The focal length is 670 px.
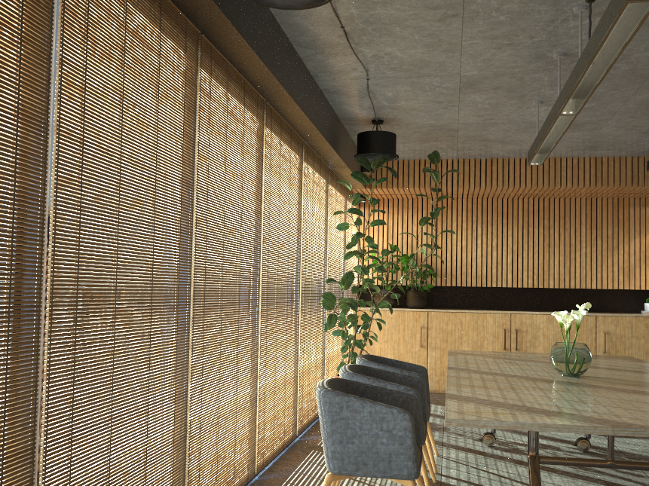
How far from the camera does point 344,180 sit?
27.8ft

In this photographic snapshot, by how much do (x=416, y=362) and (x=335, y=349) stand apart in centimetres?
185

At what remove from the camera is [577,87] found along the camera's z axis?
14.4 feet

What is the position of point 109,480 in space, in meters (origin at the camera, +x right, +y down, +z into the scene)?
(-0.98, 1.08, 3.03)

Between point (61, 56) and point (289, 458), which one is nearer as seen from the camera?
point (61, 56)

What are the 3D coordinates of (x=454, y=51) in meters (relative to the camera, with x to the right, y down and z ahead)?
(1.06, -1.56, 5.48)

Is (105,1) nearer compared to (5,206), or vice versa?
(5,206)

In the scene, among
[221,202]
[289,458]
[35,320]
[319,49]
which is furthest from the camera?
[289,458]

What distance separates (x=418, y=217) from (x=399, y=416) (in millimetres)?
7320

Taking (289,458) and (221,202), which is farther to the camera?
(289,458)

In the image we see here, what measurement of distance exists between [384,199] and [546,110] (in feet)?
13.9

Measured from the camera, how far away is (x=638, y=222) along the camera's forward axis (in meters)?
10.3

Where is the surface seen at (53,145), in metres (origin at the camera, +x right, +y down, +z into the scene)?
(-1.05, -0.38, 2.63)

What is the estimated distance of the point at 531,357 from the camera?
20.6ft

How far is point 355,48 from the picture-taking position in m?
5.47

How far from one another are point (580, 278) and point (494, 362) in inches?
210

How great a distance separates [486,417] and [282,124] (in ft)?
12.0

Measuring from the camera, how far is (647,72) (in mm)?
5873

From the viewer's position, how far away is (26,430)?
8.04 ft

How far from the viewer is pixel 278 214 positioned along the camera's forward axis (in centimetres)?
596

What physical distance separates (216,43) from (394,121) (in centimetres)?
381

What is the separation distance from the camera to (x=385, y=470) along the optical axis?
392 centimetres

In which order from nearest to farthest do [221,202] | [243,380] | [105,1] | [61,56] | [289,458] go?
[61,56], [105,1], [221,202], [243,380], [289,458]
